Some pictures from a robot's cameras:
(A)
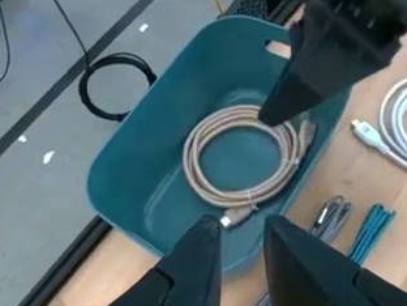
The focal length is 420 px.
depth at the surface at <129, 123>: 45.5 cm
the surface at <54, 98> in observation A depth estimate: 183.1 cm
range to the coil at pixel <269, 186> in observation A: 48.0 cm
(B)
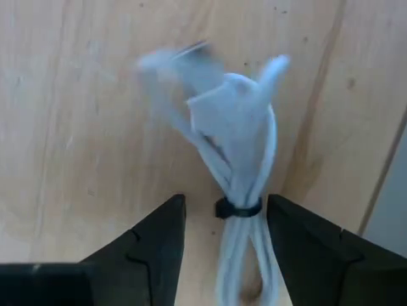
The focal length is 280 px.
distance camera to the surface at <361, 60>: 10.2 cm
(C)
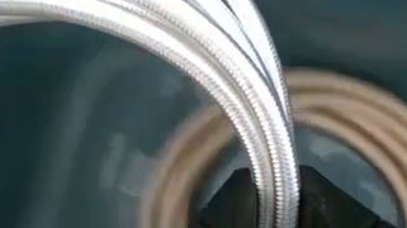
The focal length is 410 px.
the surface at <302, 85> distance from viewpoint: 17.5 cm
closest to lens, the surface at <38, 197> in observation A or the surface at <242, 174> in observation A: The surface at <242, 174> in observation A
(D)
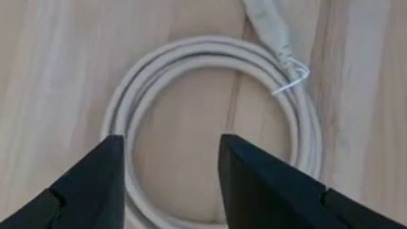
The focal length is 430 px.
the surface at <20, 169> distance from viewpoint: 25.0 cm
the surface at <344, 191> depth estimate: 29.4 cm
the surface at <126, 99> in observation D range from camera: 25.2 cm
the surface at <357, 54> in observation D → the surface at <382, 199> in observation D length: 9.5 cm
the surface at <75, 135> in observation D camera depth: 25.8 cm
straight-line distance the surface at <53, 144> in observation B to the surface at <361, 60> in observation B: 11.6 cm
